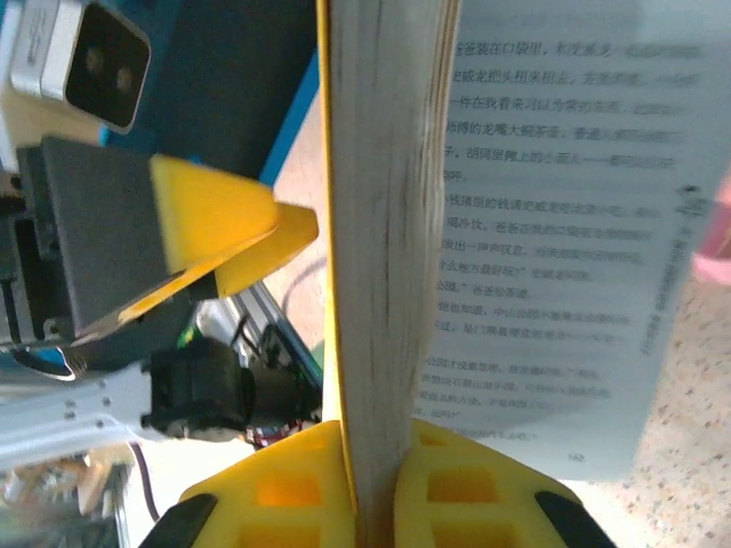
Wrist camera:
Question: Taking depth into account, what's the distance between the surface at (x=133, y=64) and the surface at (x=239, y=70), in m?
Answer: It's about 0.446 m.

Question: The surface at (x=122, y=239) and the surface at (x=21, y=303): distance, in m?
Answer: About 0.040 m apart.

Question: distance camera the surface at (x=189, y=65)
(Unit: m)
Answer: Maybe 0.558 m.

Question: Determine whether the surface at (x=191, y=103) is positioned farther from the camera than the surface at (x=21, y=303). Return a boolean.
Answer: true

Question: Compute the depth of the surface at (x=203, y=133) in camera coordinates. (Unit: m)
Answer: That's 0.609 m.

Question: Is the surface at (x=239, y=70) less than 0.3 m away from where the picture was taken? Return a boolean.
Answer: false

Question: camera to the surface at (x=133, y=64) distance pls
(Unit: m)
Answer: About 0.192 m.

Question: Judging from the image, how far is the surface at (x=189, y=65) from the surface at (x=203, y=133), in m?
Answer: Roughly 0.086 m in a straight line.

